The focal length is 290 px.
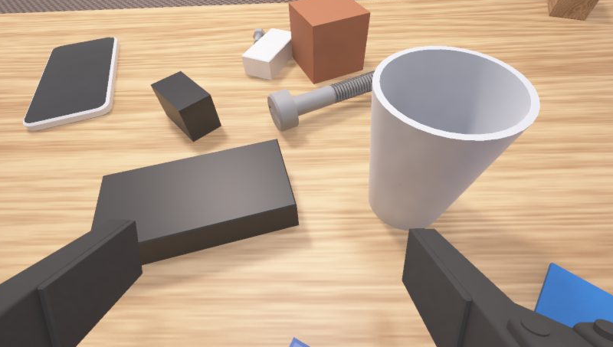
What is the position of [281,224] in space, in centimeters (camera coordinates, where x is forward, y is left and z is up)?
(17.1, 1.5, -3.0)

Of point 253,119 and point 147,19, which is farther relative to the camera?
point 147,19

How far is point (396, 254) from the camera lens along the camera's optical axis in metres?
0.165

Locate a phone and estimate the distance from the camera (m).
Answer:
(75, 84), 0.270 m

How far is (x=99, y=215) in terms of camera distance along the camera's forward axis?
159 millimetres

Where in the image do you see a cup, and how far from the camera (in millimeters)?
[447,103], 154 millimeters

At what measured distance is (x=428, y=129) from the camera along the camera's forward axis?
0.104 m

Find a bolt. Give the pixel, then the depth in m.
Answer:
(314, 99), 0.224 m

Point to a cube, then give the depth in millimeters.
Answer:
(329, 35), 241 millimeters

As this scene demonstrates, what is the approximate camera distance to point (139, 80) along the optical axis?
0.286 m

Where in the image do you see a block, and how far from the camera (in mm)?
(187, 105), 207 mm

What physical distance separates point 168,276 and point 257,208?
64 mm

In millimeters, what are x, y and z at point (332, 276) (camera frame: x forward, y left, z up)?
(158, -15, -57)

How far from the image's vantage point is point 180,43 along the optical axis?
0.330 meters

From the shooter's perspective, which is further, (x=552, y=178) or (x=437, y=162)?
(x=552, y=178)

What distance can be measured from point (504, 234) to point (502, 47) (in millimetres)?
230

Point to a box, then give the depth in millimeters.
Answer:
(201, 200), 163 millimeters

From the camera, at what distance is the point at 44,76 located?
28.1 cm

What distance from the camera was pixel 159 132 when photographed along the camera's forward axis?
0.777 feet

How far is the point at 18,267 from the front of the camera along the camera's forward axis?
6.58 inches

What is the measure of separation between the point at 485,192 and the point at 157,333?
209 mm

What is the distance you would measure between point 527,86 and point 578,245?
111 mm
